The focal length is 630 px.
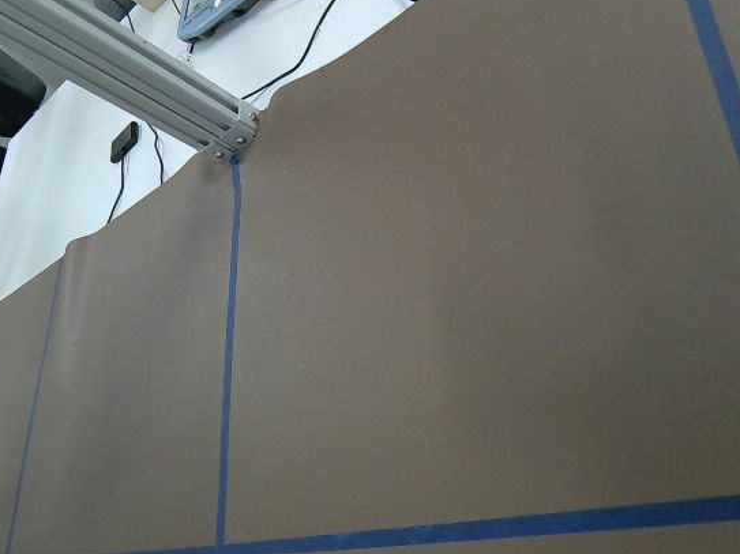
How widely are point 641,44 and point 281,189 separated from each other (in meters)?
0.31

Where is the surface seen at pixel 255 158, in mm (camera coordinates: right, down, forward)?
(-110, -114, 606)

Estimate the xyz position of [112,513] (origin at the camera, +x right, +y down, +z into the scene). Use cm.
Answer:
(-24.2, 22.3, 57.8)

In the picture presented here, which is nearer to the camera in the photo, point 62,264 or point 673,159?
point 673,159

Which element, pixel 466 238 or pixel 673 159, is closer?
pixel 673 159

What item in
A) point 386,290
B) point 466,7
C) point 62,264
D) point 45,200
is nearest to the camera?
point 386,290

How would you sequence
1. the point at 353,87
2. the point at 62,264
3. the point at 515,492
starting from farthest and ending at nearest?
the point at 62,264, the point at 353,87, the point at 515,492

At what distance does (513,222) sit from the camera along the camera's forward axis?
0.39 metres

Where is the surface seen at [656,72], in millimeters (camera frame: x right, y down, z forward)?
(158, -113, 356)

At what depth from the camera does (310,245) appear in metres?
0.51

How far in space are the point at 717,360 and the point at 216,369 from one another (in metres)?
0.39

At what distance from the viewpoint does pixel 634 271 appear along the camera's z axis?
32.7 cm

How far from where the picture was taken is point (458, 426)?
1.200 ft

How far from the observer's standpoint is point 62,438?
696mm

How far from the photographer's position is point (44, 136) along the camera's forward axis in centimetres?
147.1

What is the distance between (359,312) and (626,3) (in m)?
0.26

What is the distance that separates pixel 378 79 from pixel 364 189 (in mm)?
100

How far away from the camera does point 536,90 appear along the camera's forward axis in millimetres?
407

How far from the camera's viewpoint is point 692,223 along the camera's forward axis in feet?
1.03

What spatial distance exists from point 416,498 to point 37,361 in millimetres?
642

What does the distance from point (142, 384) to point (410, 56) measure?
398mm

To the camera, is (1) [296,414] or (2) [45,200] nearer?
(1) [296,414]

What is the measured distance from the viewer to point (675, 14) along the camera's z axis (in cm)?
35.9
